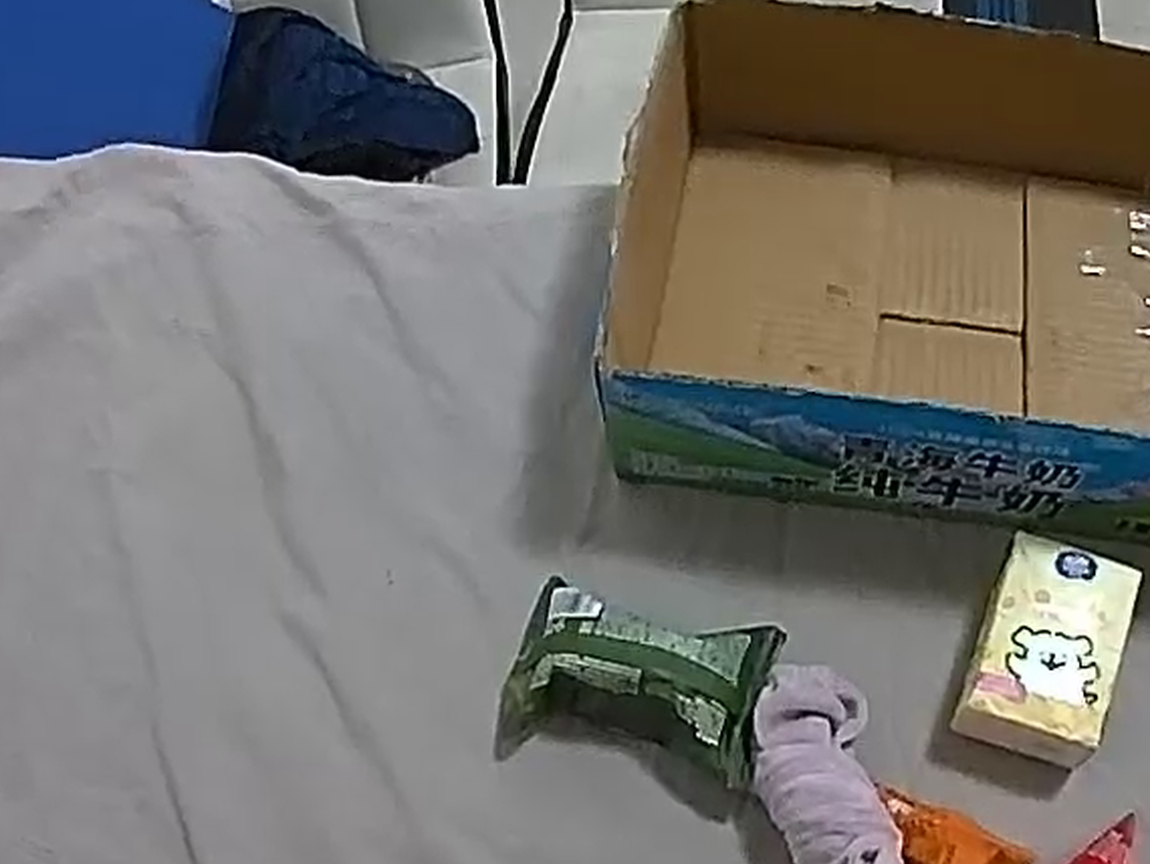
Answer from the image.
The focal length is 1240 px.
If this shot were displayed mirrored, like a selfie preview, is the yellow tissue pack seen at (1052, 653) on the left or right of the green packet seen at (638, 673)?
1: left
2: right
1
Which way would a fan aimed from the lilac sock seen at (824, 780) at the green packet seen at (638, 673) push the air, right or left as seen by the camera?
1: right
2: left
2
If the camera photo were rotated 360 degrees, which side of the lilac sock seen at (824, 780) would the yellow tissue pack seen at (1052, 653) appear on: right or left?
1: right
2: left
1
